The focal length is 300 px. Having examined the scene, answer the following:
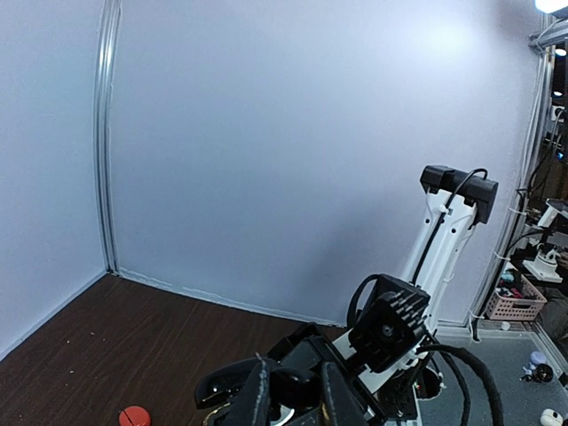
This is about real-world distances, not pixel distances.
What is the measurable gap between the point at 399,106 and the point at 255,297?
21.98 inches

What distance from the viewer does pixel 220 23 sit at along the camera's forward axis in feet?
1.777

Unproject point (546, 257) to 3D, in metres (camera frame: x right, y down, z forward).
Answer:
(1.047, 0.147, 0.917)

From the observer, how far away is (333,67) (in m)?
0.543

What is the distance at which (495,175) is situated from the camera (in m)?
0.549

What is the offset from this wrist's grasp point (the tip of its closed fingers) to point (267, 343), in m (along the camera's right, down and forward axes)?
(-0.051, 0.198, 0.488)

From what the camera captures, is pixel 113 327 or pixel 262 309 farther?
pixel 262 309

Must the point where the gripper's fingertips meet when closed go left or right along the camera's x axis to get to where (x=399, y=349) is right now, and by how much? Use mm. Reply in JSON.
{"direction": "right", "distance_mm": 61}

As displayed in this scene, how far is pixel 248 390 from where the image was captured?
74 millimetres

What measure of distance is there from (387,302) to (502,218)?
23.66 inches

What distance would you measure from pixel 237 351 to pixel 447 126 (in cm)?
62.5

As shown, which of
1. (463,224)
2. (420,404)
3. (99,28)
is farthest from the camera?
(99,28)

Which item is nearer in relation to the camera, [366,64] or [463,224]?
[463,224]

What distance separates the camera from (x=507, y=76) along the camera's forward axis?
0.476 metres

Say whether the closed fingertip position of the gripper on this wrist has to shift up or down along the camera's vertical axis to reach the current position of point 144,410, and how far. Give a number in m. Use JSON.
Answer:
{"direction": "down", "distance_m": 0.239}

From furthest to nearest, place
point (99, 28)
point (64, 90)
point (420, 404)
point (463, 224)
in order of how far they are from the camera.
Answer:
1. point (99, 28)
2. point (64, 90)
3. point (420, 404)
4. point (463, 224)

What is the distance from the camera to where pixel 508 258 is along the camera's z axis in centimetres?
57.6

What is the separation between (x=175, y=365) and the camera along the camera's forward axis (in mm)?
487

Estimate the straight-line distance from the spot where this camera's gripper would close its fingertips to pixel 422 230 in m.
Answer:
0.286

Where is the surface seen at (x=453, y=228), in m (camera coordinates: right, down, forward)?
(0.184, 0.007, 0.308)

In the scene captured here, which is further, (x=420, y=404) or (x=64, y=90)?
(x=64, y=90)

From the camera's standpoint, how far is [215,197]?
669 mm

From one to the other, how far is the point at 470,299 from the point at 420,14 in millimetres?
673

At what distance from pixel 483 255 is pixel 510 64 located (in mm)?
444

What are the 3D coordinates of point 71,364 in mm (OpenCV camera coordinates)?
(-418, 270, 417)

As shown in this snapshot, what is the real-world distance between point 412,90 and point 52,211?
0.828 meters

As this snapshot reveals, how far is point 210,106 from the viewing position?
1.983 ft
